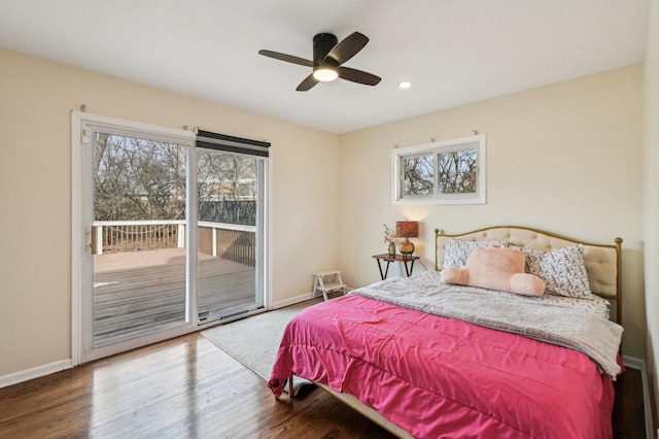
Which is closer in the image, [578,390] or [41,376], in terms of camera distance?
[578,390]

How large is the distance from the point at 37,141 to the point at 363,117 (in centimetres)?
339

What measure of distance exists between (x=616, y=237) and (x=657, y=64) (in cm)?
181

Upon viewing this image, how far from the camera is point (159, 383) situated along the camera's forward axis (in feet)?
7.92

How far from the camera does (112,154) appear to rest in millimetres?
2934

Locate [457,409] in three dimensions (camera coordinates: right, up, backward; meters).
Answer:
(0.59, -0.87, -1.40)

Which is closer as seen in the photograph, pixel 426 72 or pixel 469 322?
pixel 469 322

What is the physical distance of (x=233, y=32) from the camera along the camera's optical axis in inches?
84.9

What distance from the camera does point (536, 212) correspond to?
10.3ft

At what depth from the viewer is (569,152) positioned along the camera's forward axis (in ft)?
9.60

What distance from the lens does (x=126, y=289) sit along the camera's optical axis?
10.2ft

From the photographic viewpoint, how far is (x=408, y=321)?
2.04 metres

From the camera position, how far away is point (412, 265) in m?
4.11

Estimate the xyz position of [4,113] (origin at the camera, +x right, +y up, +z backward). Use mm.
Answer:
(-2517, 818, -2355)

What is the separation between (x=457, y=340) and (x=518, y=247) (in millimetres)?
1876

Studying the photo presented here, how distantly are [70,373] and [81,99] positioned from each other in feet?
7.78

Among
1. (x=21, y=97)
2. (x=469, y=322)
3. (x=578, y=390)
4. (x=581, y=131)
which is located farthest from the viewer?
(x=581, y=131)

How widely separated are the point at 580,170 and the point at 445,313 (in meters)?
2.07

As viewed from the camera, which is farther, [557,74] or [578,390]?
[557,74]

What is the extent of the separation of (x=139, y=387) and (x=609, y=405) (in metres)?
3.05

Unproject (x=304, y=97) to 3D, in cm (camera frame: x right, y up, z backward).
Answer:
(-28, 136, -340)

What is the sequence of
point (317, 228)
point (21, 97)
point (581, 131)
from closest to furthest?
point (21, 97) < point (581, 131) < point (317, 228)

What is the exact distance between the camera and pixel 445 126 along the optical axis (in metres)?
3.78
